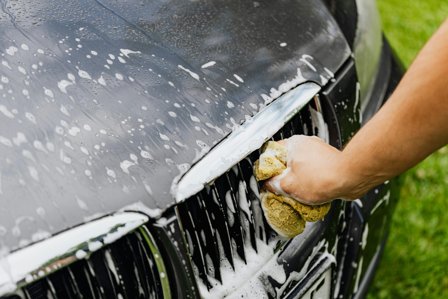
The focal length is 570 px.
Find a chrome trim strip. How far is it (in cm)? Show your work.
Pixel: (245, 140)
Endpoints: (175, 196), (317, 84)
Span in the image = √((317 - 175)² + (196 - 84)²) = 181 px
True span ≈ 28.2 cm
Depth = focal length · true span / span in the image = 570 · 28.2 / 181 = 88.8 cm
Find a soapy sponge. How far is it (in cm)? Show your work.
Pixel: (282, 205)
Endpoints: (262, 146), (299, 232)
Span in the image = √((299 - 262)² + (232 - 146)²) = 94 px
True span ≈ 15.4 cm
Depth = focal length · true span / span in the image = 570 · 15.4 / 94 = 93.4 cm
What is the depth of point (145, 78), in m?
0.90
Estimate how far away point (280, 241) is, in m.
0.98
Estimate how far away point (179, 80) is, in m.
0.92
